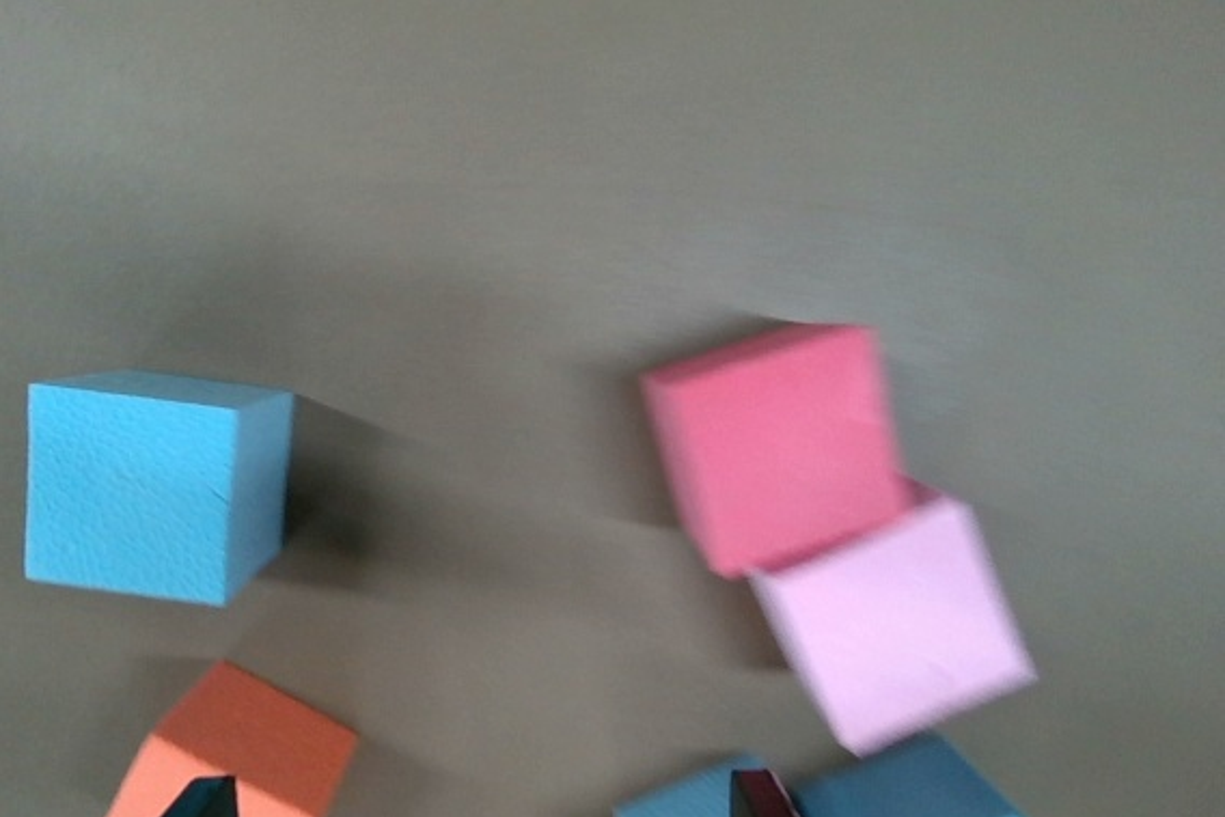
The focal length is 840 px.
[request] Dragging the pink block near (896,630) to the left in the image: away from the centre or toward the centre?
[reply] Toward the centre.
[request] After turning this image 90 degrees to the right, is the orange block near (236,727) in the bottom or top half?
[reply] Top.
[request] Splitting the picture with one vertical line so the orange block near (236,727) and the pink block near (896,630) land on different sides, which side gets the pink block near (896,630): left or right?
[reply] Right.
